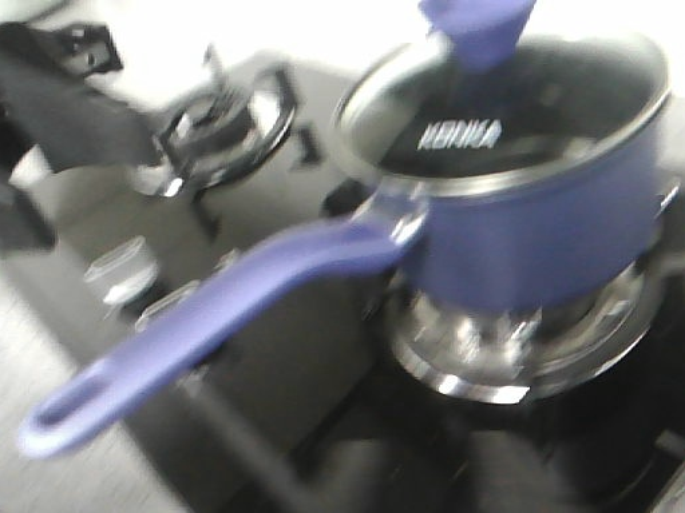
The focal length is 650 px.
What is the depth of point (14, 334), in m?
0.545
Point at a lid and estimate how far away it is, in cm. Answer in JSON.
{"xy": [439, 126], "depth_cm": 31.3}
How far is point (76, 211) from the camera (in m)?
0.671
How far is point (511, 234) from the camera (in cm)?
30.0
